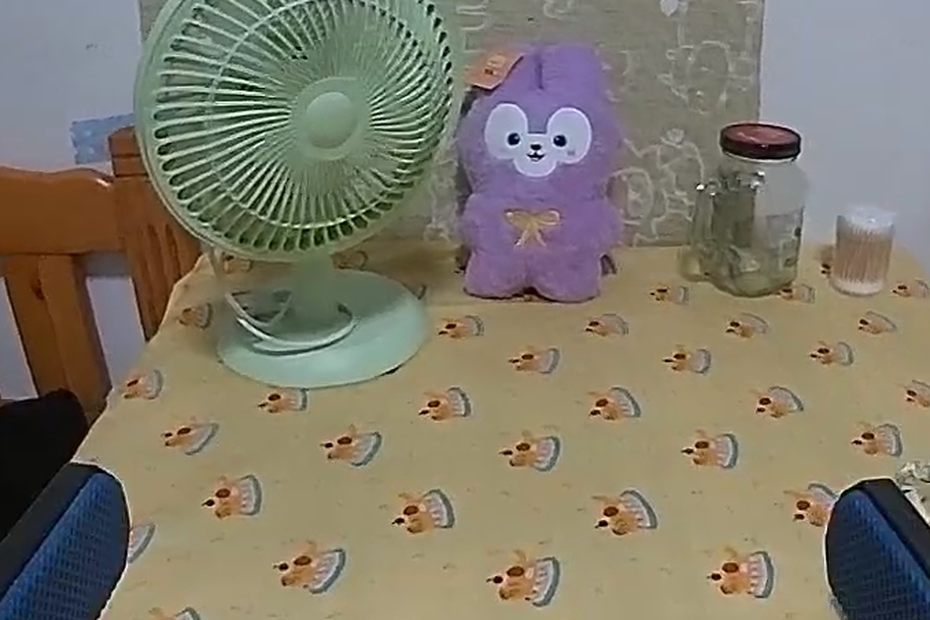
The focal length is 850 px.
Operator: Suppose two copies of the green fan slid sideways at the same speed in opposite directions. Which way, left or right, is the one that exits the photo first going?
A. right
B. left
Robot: B.
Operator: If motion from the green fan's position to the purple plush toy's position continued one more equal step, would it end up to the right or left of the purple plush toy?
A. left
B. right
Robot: B.
